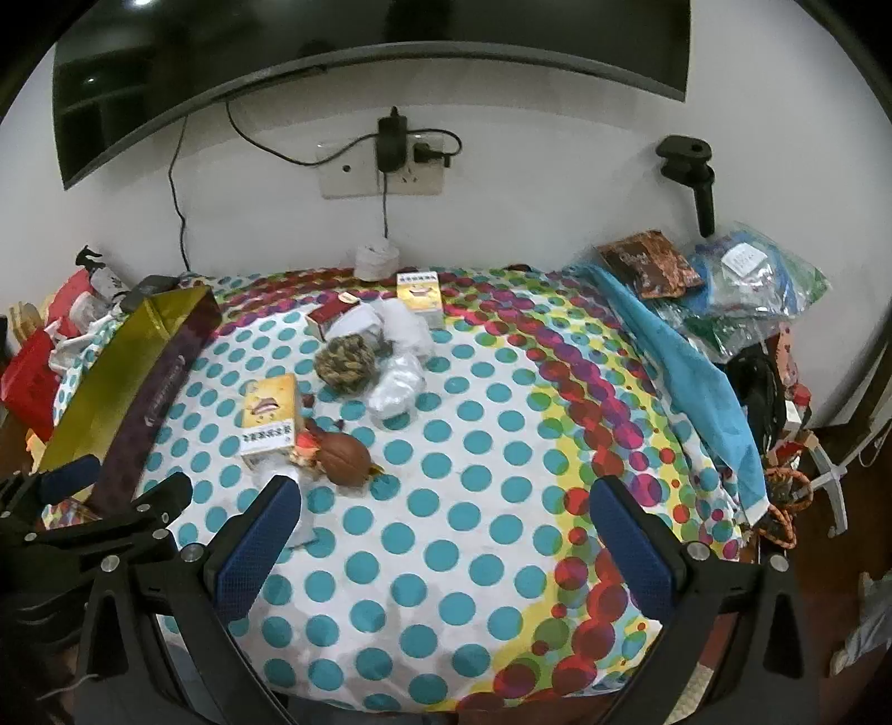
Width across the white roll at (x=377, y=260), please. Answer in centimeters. 6 centimeters.
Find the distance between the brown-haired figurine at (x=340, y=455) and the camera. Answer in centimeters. 23 centimeters.
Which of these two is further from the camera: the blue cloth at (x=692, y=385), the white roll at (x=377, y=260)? The white roll.
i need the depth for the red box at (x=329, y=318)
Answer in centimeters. 37 centimeters.
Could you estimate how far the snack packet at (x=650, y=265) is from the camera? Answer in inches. 15 inches.
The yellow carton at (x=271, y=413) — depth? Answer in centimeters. 27 centimeters.
